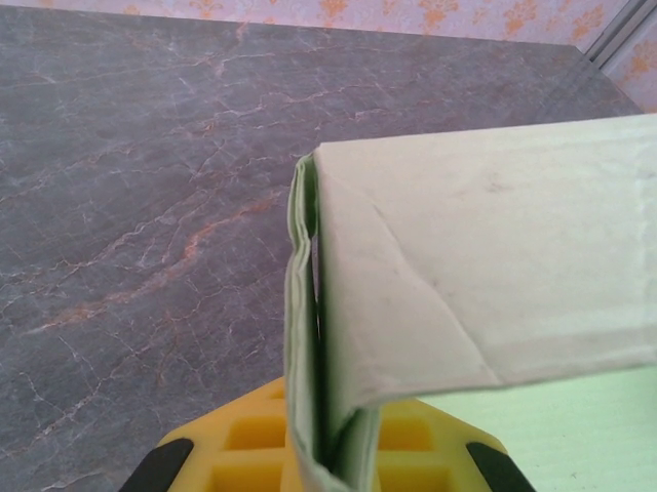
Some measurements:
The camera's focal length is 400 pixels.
I'd like the distance from the camera to the spot at pixel (x=433, y=212). In meters, please. A rough figure will do. Reply in plain English. Answer: The camera's distance to the spot at pixel (x=433, y=212) comes out to 0.07 m.
Estimate the camera's range to the spot at pixel (x=265, y=343). In meters, please. A rough figure will do. Reply in plain English. Answer: The depth of the spot at pixel (x=265, y=343) is 0.25 m.
Does the spot at pixel (x=133, y=315) lie beyond 0.37 m of the camera? Return a boolean. Answer: False
